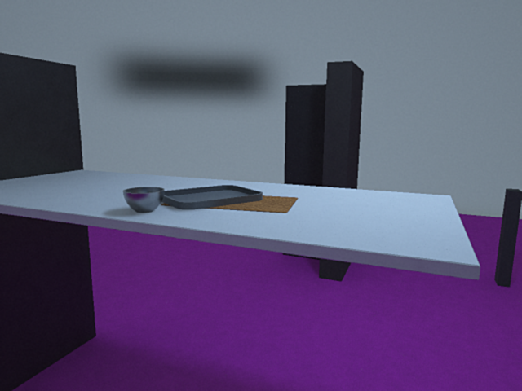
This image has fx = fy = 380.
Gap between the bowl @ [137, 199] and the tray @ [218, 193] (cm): 3.1
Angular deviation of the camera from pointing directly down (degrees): 79
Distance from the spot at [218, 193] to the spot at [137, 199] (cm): 34.0
